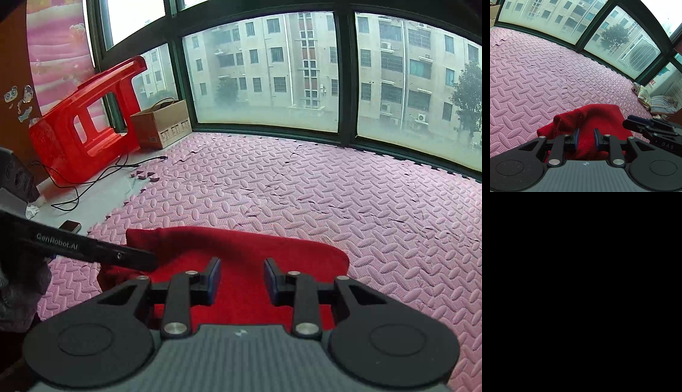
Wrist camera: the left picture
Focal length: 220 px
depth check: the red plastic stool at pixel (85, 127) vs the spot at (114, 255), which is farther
The red plastic stool at pixel (85, 127).

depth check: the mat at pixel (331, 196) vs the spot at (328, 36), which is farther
The spot at (328, 36).

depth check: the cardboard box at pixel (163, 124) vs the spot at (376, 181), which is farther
The cardboard box at pixel (163, 124).

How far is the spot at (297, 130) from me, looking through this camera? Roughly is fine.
67cm.

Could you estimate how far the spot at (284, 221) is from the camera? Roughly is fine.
35cm.

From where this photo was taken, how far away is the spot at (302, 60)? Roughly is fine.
54cm.

